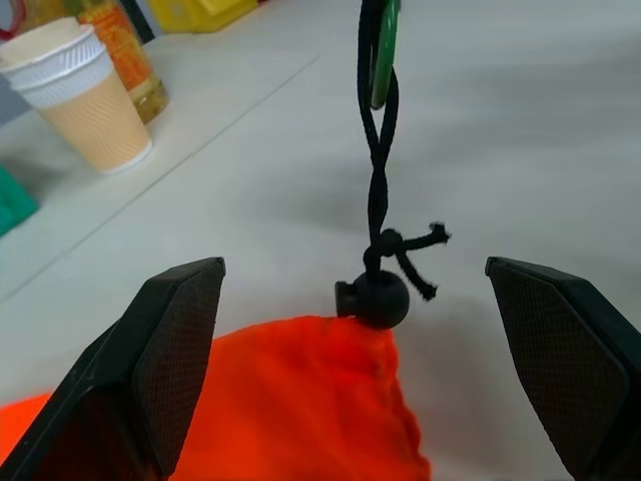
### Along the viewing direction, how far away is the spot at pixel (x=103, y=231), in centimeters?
27.2 cm

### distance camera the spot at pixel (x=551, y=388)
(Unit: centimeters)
7.4 cm

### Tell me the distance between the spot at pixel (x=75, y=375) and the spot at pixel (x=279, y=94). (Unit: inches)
13.3 in

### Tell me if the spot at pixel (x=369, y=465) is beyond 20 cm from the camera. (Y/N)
N

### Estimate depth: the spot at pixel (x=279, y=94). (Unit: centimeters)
35.9 cm

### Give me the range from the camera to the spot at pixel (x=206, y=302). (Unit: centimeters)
8.7 cm

